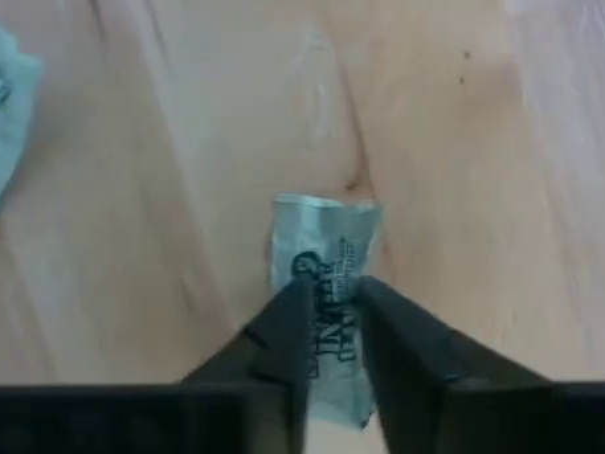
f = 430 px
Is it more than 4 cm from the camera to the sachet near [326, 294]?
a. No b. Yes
b.
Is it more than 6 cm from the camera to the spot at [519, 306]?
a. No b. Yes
b.
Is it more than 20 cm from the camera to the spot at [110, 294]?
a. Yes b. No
b.
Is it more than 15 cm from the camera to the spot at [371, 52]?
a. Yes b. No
b.
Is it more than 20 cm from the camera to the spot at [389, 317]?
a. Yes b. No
b.
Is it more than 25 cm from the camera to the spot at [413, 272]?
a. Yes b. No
b.
